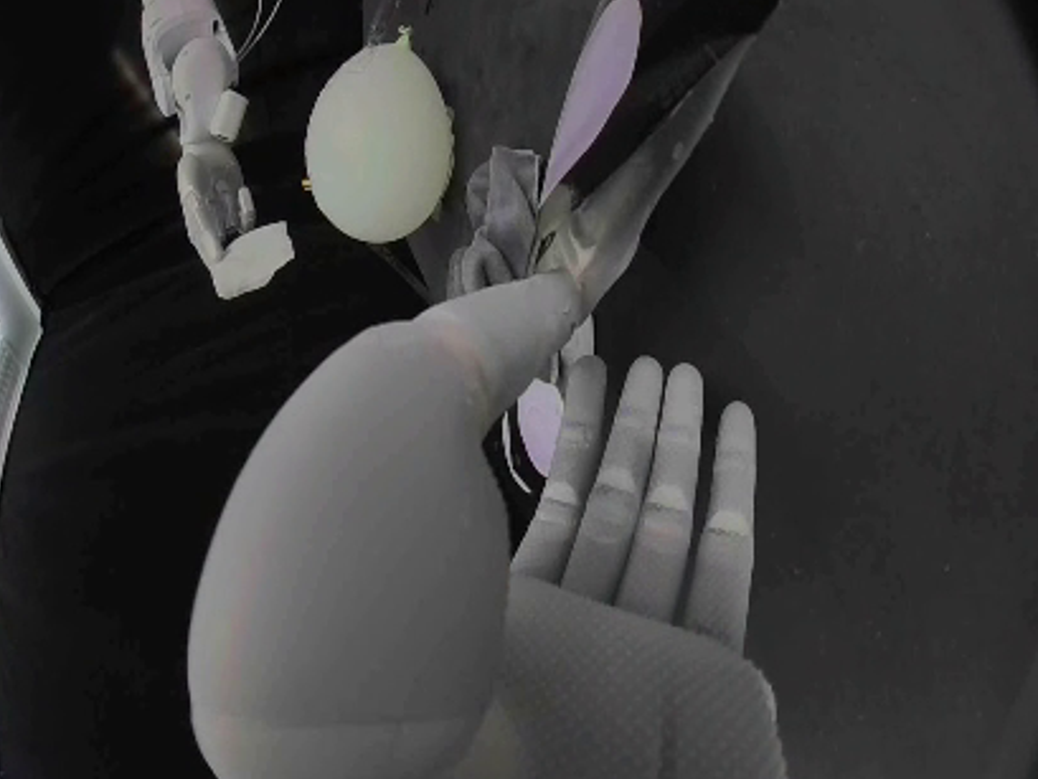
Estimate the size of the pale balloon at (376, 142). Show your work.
Real size ≈ 16.1 cm
Opposite edges: (337, 71), (422, 225)
Apparent size = √((422 − 337)² + (225 − 71)²) = 176 px
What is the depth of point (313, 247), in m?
0.98
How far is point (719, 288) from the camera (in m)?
0.14
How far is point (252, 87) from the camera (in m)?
0.81
